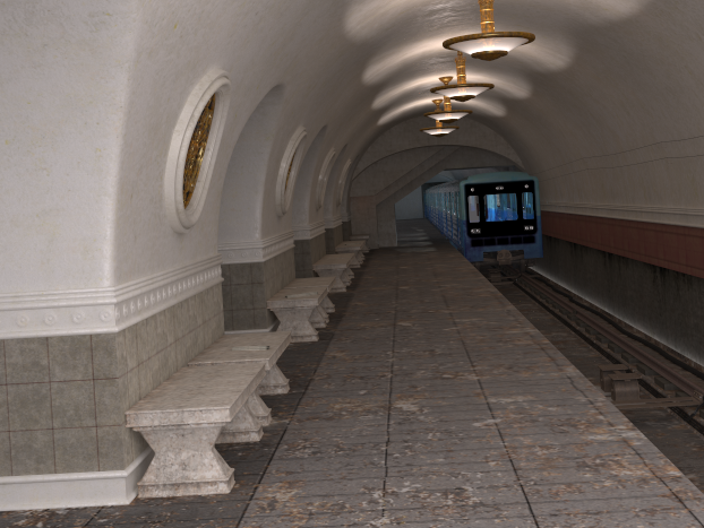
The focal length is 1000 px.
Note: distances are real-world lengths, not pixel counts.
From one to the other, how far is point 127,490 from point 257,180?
6193mm

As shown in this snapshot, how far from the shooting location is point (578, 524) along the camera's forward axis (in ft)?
16.2

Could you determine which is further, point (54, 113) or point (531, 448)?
point (531, 448)

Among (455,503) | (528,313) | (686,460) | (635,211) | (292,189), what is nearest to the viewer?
(455,503)

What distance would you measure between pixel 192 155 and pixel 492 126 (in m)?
22.3

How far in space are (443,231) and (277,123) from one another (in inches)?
1201

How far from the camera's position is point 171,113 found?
6.48 meters

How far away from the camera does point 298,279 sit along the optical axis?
1474cm

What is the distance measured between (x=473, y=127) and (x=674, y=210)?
15.8 metres

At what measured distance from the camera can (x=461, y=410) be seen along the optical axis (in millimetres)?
7615

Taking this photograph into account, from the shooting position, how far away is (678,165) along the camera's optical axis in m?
13.7

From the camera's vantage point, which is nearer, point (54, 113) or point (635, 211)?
point (54, 113)

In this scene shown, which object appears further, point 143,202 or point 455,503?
point 143,202

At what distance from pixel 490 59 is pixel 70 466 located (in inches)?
265

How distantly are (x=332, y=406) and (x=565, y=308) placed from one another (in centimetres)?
1369

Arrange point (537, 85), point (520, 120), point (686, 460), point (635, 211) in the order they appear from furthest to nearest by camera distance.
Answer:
point (520, 120) > point (537, 85) > point (635, 211) > point (686, 460)

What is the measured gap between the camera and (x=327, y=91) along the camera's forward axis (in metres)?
13.5

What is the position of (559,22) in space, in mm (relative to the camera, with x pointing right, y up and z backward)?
(2724, 3175, -12943)

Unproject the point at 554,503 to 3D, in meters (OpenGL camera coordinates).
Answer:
(1.05, -1.24, -5.28)

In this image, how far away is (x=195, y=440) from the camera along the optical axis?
590cm

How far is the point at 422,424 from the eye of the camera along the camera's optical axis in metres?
7.26

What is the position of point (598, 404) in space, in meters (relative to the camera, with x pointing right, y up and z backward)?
(1.83, -1.04, -7.53)

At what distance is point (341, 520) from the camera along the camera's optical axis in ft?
17.2
